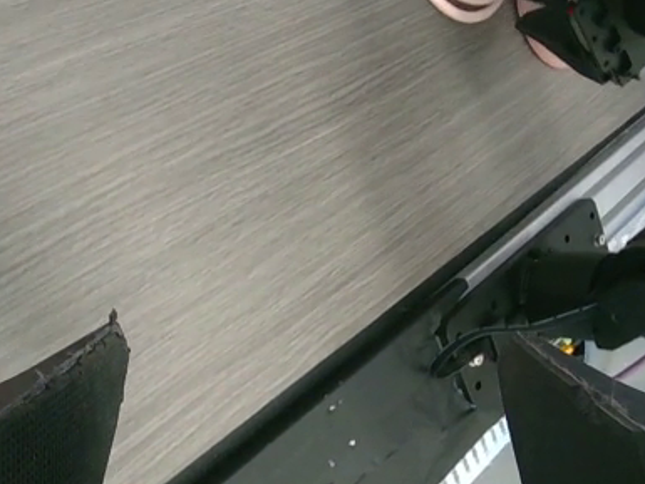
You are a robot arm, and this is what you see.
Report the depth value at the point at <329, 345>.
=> Roughly 15.1 inches
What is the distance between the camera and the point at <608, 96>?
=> Roughly 22.3 inches
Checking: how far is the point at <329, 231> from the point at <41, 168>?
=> Roughly 6.3 inches
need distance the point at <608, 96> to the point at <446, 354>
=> Roughly 11.7 inches
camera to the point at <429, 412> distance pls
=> Roughly 16.8 inches
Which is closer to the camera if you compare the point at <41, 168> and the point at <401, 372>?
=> The point at <41, 168>
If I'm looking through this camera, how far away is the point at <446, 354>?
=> Roughly 16.7 inches
